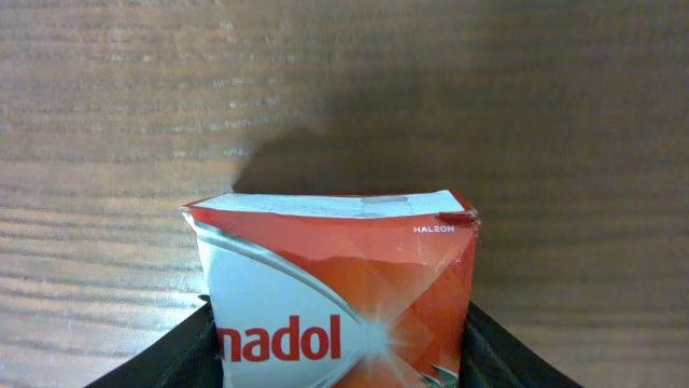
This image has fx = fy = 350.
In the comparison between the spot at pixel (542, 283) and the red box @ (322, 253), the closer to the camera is the red box @ (322, 253).
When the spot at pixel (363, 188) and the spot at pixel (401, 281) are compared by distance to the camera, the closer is the spot at pixel (401, 281).
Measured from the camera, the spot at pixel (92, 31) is 110 millimeters away.
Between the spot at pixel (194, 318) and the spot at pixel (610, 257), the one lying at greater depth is the spot at pixel (610, 257).
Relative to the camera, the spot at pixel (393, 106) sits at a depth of 107 millimeters.
